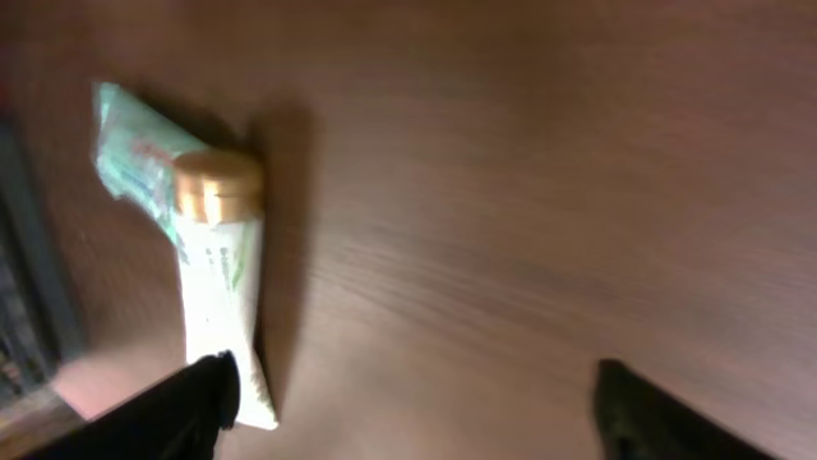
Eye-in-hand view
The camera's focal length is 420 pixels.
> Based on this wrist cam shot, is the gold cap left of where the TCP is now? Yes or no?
yes
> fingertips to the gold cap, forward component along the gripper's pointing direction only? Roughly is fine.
145 millimetres
